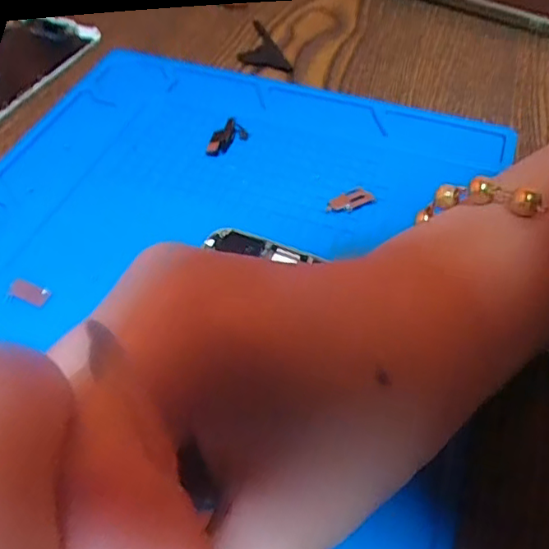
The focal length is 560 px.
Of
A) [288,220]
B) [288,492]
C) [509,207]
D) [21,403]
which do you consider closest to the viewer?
[21,403]

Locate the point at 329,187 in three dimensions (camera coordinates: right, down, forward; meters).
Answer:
(0.026, -0.040, 0.260)

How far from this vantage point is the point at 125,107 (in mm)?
297

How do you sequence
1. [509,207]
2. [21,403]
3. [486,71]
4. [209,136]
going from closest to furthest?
1. [21,403]
2. [509,207]
3. [209,136]
4. [486,71]

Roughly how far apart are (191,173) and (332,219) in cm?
7.1

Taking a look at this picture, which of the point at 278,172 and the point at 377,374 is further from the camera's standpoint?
the point at 278,172

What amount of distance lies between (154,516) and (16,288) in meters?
0.18

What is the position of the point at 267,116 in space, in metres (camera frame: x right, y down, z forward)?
(-0.004, -0.081, 0.289)

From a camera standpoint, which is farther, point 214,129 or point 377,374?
point 214,129

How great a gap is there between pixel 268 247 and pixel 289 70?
140 mm

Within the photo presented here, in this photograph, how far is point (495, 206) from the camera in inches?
6.29

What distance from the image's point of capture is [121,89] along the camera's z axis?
304mm

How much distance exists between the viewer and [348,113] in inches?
11.49

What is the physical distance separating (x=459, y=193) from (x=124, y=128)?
0.18m

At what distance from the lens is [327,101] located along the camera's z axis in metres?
0.30

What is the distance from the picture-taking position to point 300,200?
10.02 inches

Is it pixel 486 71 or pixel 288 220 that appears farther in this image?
pixel 486 71

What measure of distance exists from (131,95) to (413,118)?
150 millimetres

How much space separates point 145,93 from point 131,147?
0.139 ft

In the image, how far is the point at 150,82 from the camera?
1.010ft

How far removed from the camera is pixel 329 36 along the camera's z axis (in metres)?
0.34

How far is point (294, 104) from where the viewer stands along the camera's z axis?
295mm

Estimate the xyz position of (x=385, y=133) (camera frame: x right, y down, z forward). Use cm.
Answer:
(5.5, -7.1, 28.3)
